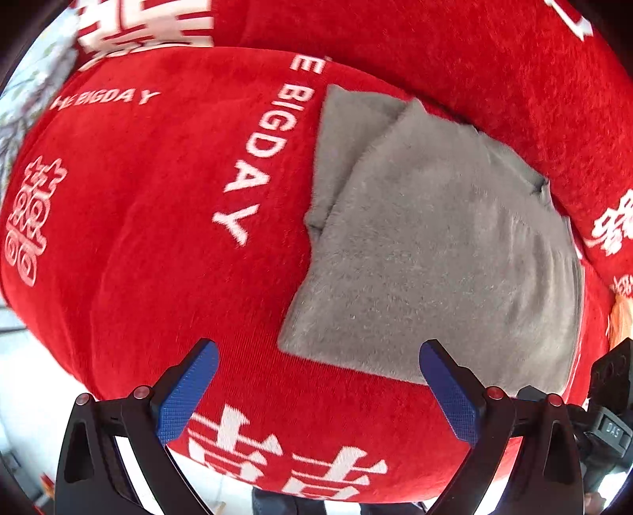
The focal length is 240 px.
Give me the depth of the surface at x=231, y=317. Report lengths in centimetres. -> 17.6 centimetres.
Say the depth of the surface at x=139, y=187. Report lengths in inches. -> 7.5 inches.
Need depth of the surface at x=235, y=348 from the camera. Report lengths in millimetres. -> 174 millimetres.
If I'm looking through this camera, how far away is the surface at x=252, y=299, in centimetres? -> 17.9 centimetres.
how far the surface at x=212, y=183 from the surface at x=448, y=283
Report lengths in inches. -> 8.7 inches.
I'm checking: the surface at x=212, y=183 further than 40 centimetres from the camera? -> No.
